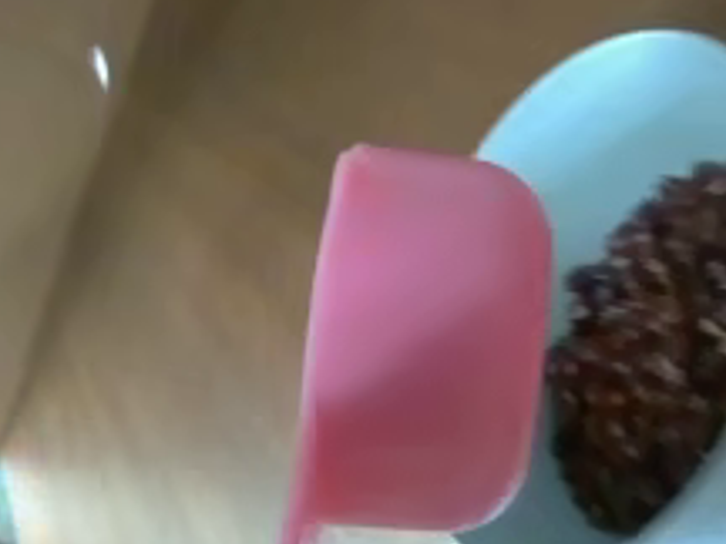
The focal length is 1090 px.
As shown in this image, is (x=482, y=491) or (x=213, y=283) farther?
(x=213, y=283)

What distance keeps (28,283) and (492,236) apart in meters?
0.979

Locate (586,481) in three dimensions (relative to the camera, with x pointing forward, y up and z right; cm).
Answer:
(26.8, -5.2, 5.4)

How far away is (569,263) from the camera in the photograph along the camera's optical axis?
295mm

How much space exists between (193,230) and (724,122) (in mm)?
518

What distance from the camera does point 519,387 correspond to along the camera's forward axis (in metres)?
0.114

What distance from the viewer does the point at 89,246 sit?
0.955m

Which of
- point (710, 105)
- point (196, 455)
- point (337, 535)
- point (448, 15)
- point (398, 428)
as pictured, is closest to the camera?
point (398, 428)

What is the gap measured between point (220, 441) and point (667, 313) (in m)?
0.376

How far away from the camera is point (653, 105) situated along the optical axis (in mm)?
257

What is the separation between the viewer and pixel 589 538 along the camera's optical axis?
25.2cm

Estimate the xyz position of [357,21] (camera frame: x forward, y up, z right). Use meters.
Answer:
(0.586, 0.132, -0.004)

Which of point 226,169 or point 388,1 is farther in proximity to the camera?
point 226,169

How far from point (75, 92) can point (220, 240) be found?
38.3cm

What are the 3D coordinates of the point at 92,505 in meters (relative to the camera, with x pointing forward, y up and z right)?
(0.757, -0.166, -0.192)

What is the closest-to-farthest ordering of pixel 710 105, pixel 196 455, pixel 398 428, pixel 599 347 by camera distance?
pixel 398 428, pixel 710 105, pixel 599 347, pixel 196 455

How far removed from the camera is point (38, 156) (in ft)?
3.273

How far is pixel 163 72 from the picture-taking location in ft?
2.934

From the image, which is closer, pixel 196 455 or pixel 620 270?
pixel 620 270

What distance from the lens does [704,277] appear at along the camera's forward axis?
25.7 centimetres

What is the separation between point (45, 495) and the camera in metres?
0.871

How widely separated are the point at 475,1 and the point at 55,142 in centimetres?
61.3
